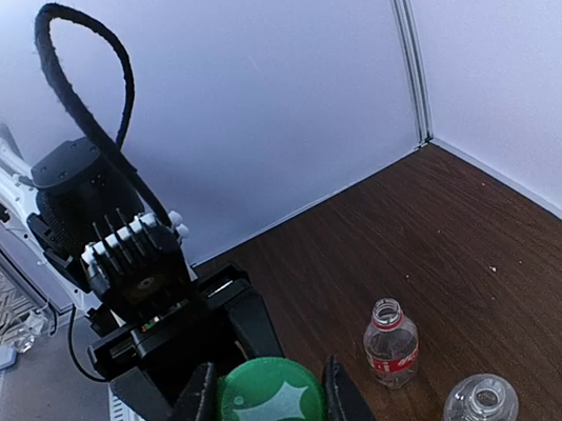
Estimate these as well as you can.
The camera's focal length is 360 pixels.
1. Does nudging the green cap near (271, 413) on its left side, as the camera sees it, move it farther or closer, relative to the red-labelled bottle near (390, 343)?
closer
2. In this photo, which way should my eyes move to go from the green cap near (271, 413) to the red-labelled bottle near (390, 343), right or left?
right
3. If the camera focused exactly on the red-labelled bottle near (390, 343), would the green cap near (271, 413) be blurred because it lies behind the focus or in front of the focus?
in front of the focus
